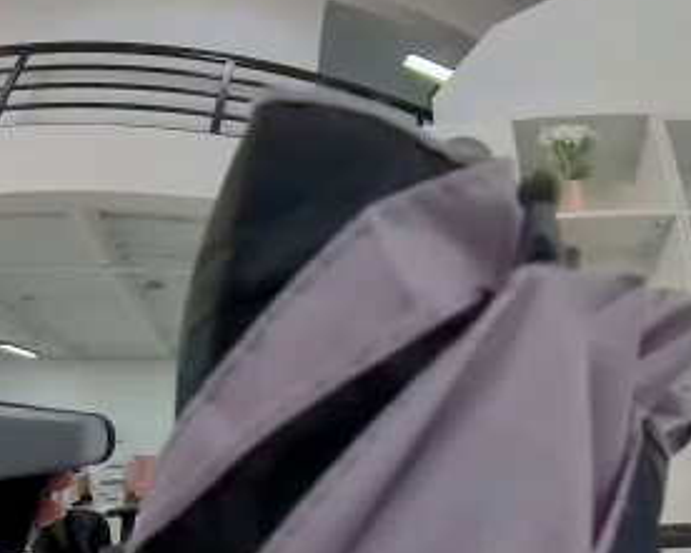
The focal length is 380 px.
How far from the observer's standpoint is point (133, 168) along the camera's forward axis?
7.101 ft

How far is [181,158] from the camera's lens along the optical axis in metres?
2.27

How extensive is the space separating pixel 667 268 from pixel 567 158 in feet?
1.30

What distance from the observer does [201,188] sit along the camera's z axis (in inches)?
89.18

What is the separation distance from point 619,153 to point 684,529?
3.582 feet

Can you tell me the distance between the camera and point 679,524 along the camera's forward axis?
60.5 cm

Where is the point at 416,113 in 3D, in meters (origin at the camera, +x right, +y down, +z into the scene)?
(0.580, -1.440, 3.380)

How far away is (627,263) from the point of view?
0.97 meters

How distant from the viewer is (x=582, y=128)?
917 millimetres

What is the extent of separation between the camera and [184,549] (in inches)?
1.57

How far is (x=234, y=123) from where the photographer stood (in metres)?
2.74

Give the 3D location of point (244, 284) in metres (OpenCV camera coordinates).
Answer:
(-0.014, 0.001, 0.054)

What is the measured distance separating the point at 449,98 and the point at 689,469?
2.81 metres

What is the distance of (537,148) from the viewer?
1.04 meters

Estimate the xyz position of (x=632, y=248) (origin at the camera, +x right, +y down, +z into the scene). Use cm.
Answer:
(81.0, -13.5, 95.0)

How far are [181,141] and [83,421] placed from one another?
8.107 ft

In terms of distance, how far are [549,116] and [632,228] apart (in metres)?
0.38

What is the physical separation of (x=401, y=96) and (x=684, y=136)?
9.205 feet
